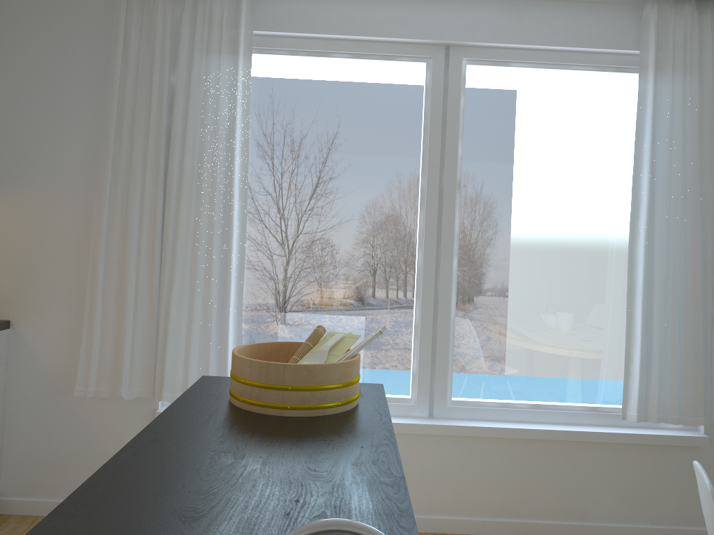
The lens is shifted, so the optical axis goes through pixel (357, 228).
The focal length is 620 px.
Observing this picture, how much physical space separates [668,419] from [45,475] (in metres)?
3.05

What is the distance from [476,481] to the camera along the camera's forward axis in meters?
3.07

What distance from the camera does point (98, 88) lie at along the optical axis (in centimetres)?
310

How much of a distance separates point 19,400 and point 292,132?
6.25 ft

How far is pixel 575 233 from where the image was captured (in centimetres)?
320

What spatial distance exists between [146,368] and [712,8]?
11.0 feet

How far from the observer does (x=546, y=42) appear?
3133 mm

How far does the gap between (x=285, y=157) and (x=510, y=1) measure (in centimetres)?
140

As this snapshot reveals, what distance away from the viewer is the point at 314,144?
3199mm

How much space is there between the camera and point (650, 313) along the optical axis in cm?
306

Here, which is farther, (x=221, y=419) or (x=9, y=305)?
(x=9, y=305)

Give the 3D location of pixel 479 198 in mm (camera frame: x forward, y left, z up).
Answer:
(3204, -635, 154)

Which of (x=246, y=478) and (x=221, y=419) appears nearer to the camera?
(x=246, y=478)

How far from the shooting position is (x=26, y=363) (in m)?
3.06

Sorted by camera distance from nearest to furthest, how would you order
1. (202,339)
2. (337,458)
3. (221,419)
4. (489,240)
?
(337,458), (221,419), (202,339), (489,240)

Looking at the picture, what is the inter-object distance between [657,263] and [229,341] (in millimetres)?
2134

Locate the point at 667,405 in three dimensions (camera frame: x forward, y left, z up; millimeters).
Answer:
(2979, -1499, -856)

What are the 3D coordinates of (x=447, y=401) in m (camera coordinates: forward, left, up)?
(3.16, -0.46, -0.89)

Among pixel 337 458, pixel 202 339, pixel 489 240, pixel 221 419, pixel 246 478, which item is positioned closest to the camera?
pixel 246 478

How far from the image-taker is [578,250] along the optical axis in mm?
3202

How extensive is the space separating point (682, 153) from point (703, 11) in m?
0.74

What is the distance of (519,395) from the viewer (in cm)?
318
